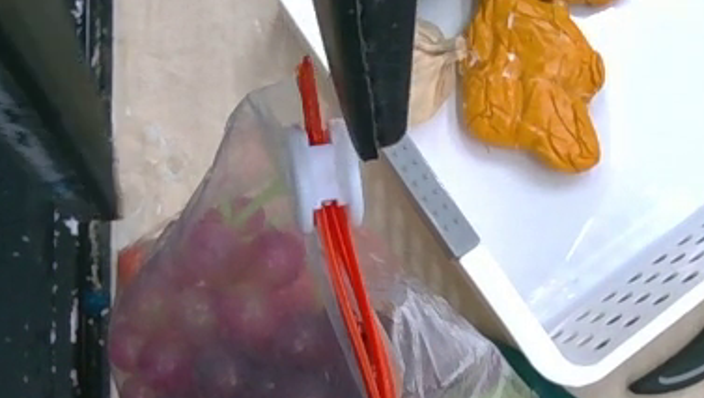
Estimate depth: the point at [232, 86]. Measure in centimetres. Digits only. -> 37.1
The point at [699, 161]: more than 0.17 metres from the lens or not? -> yes
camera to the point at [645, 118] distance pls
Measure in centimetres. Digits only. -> 38.1
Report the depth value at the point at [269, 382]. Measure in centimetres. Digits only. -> 24.1
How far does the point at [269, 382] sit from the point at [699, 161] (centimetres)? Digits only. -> 24.7
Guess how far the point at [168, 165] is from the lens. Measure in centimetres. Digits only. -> 36.3
